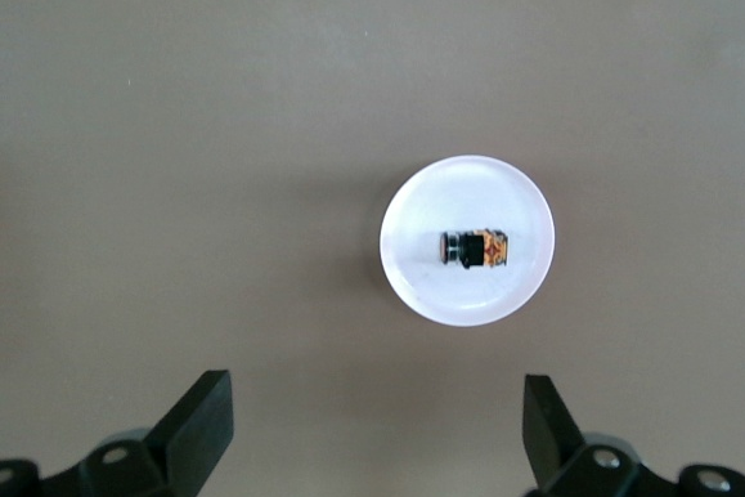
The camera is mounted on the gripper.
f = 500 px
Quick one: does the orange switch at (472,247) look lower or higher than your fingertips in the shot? higher
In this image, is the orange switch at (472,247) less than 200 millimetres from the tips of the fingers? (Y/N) N
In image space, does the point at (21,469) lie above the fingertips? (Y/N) N
